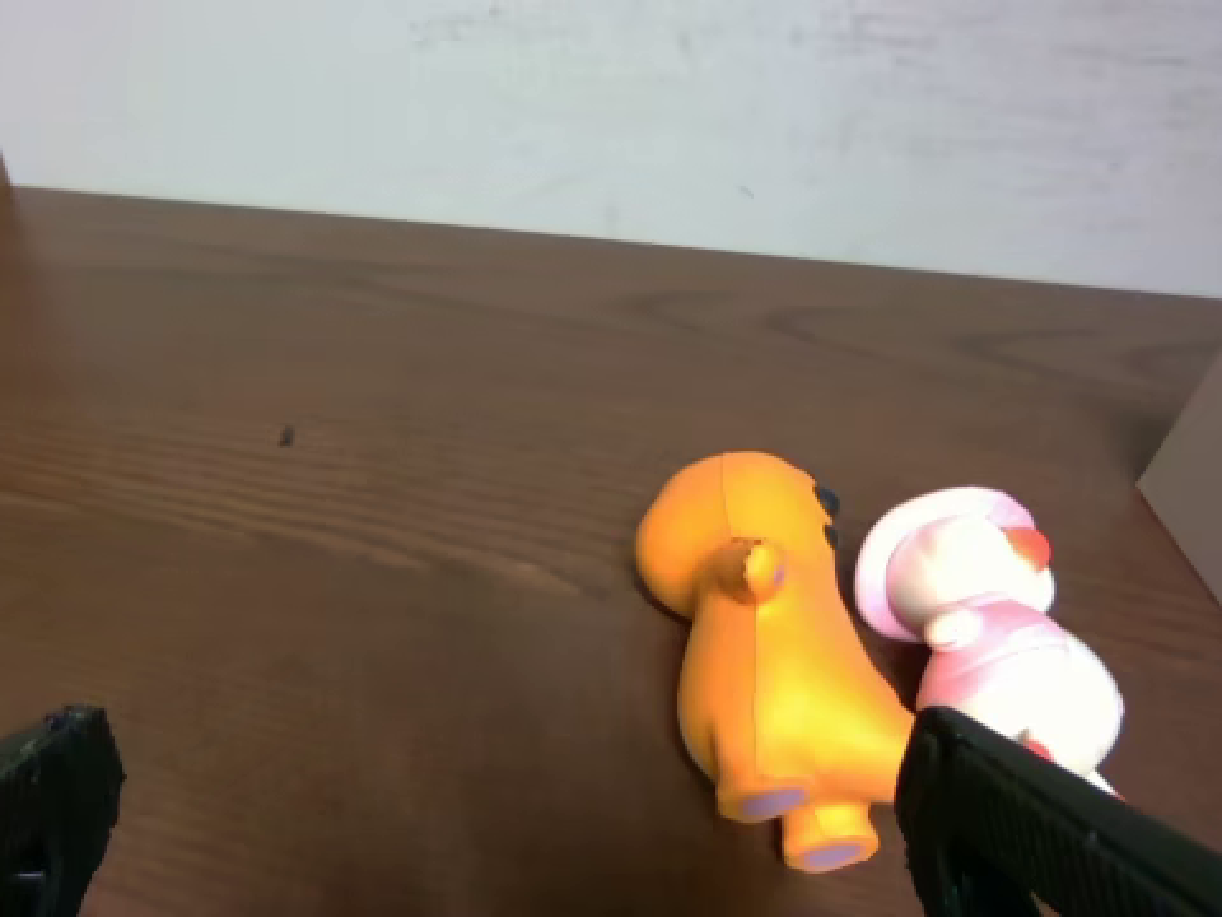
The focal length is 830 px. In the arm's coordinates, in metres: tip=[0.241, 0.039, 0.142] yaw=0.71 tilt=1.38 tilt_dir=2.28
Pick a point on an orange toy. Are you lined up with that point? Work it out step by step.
Orange toy: pixel (798, 722)
Going straight down, the gripper lands: below the picture
Gap right in the picture ≈ 0.085 m
Gap up in the picture ≈ 0.080 m
Picture right, in the arm's axes = (cos(yaw), sin(yaw)) = (cos(0.71), sin(0.71)) = (0.758, 0.652)
Picture up, in the arm's axes = (-sin(yaw), cos(yaw)) = (-0.652, 0.758)
Move = gap right × picture right + gap up × picture up = 0.085 × (0.758, 0.652) + 0.080 × (-0.652, 0.758) = (0.012, 0.116) m
Goal = tip + move = (0.241, 0.039) + (0.012, 0.116) = (0.253, 0.155) m
Length of the move = √(0.012² + 0.116²) = 0.117 m
Lined up (within 0.02 m)? 0.117 ≥ 0.02, so no
